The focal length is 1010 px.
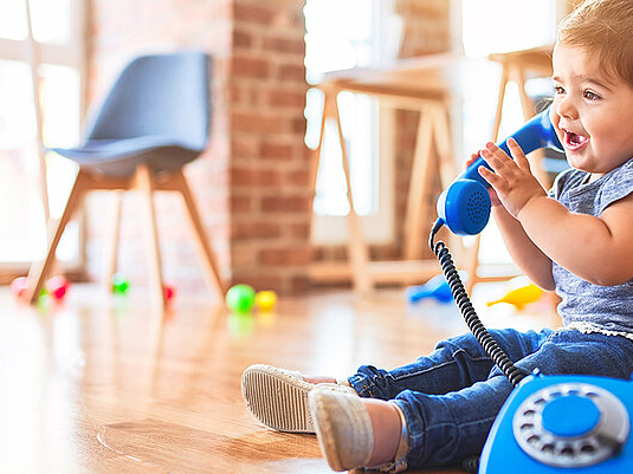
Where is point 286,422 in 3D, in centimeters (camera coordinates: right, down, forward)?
(-3, 19, 106)

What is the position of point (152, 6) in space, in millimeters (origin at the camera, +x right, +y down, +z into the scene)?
(-563, -793, 3523)

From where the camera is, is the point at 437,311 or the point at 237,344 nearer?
the point at 237,344

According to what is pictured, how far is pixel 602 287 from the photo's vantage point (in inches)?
39.7

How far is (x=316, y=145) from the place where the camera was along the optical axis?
10.6 ft

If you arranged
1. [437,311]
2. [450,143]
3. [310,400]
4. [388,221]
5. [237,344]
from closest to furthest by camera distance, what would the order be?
[310,400]
[237,344]
[437,311]
[450,143]
[388,221]

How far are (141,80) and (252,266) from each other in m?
0.67

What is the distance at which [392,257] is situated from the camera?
413 centimetres

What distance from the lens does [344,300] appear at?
9.86ft

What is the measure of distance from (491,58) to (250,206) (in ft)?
3.20

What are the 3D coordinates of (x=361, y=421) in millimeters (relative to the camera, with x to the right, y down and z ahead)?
(38, 154, 846)

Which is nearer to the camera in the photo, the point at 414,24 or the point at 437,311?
the point at 437,311

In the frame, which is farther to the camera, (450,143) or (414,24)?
(414,24)

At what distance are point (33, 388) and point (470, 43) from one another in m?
3.49

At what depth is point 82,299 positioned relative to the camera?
3.03 m

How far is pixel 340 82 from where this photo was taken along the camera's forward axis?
319 centimetres

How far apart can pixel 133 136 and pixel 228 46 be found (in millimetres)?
418

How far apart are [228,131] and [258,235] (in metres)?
0.35

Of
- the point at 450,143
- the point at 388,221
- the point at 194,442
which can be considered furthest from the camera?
the point at 388,221

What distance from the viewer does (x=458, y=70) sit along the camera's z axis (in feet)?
9.72

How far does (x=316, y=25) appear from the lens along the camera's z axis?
3868 mm

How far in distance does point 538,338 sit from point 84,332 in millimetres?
1242

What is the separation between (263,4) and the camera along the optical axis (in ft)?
10.8
